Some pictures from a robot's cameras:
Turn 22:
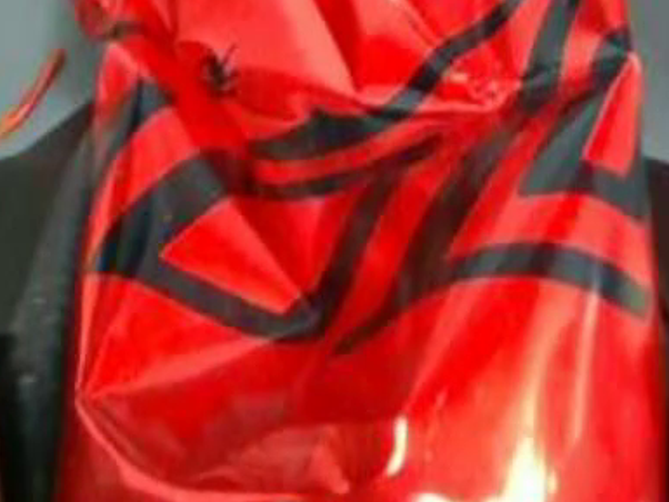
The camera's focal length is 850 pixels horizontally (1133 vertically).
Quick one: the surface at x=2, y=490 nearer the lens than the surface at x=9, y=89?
yep
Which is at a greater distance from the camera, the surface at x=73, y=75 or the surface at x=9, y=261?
the surface at x=73, y=75
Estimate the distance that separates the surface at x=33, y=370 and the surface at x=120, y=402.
0.9 centimetres
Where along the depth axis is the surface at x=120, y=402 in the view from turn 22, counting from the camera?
8.5 centimetres
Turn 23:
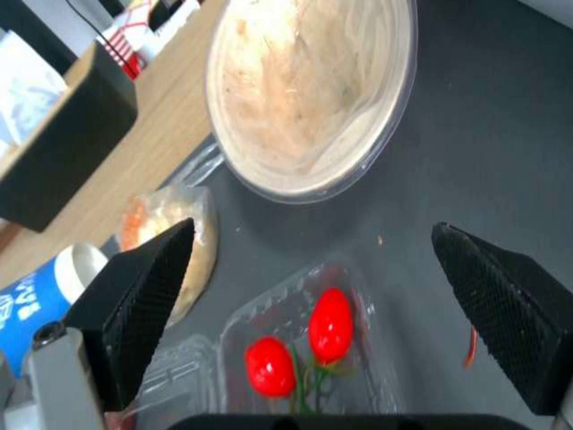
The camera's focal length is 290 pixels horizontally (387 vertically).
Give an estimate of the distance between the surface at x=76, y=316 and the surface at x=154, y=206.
17.5 centimetres
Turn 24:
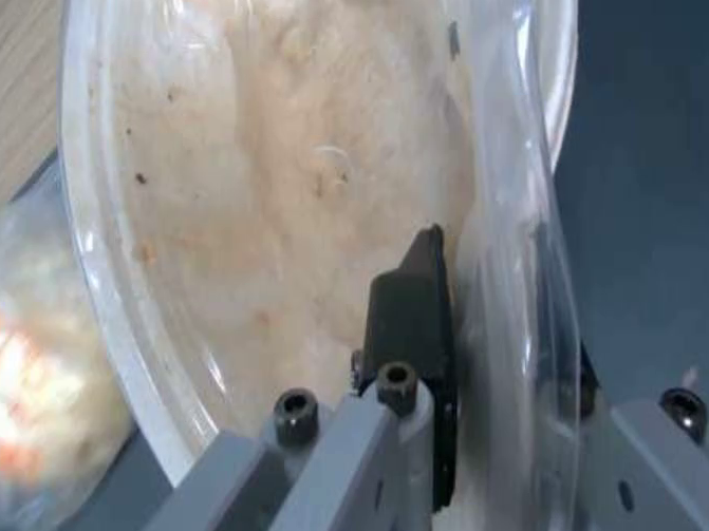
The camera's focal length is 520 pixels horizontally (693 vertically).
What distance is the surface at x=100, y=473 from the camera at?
20.9 centimetres
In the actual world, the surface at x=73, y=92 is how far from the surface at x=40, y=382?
8.0 centimetres
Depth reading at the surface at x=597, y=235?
14.0 centimetres
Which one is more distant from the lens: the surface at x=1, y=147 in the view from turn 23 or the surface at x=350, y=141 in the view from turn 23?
the surface at x=1, y=147 in the view from turn 23
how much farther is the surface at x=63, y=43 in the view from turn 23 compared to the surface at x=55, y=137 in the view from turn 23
16.8 centimetres
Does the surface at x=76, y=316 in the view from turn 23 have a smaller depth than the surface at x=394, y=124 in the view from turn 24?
yep
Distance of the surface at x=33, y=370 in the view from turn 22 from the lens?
8.4 centimetres
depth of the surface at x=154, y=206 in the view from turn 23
23.6 centimetres
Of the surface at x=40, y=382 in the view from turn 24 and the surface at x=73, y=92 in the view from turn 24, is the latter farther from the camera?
nope
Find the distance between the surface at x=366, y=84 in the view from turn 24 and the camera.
17.0 centimetres
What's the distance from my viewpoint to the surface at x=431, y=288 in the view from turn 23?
17.3 centimetres
